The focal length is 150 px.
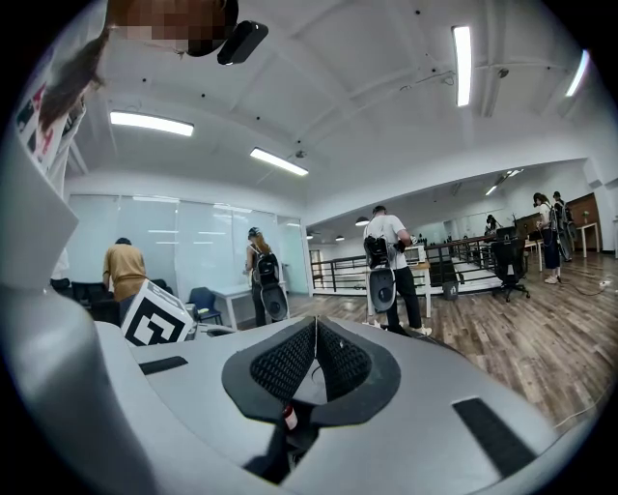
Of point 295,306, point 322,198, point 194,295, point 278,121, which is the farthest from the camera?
point 322,198

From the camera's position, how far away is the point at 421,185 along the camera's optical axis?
7.794 ft

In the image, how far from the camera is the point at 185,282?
1881mm

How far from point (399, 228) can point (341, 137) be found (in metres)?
2.664

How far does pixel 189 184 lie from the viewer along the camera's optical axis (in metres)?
2.097

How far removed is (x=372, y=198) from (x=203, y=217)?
3465 millimetres

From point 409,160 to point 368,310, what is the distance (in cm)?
308.9

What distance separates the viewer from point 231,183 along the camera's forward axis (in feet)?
9.034

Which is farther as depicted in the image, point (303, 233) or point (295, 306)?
point (303, 233)

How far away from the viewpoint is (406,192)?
2.581 m

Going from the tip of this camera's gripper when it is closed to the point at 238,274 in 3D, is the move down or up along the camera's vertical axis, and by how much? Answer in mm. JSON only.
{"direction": "down", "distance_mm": 509}

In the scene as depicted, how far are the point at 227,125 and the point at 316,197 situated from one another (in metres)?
2.768

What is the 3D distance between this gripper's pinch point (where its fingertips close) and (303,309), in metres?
3.082

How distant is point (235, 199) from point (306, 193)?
84.08 inches

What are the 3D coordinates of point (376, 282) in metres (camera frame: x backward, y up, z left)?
(-1.456, -0.392, -0.624)

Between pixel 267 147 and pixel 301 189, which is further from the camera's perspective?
pixel 301 189

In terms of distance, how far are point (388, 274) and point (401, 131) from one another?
3.177 m

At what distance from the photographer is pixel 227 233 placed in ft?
8.567

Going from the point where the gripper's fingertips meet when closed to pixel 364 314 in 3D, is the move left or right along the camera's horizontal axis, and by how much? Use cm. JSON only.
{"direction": "right", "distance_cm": 80.2}

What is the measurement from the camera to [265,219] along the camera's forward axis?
10.900 feet

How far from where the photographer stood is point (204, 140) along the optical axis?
2020mm

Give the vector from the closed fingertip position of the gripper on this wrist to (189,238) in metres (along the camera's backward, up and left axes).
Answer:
(-1.941, 0.182, 2.199)

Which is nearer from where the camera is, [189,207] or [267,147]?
[189,207]

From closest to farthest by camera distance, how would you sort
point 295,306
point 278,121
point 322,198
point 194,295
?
point 194,295
point 278,121
point 295,306
point 322,198

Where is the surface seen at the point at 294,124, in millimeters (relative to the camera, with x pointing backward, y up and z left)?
(-2358, 2389, 436)

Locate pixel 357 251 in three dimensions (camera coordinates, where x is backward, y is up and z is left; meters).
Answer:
(-5.885, -0.253, -1.679)

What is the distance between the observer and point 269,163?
3.150 meters
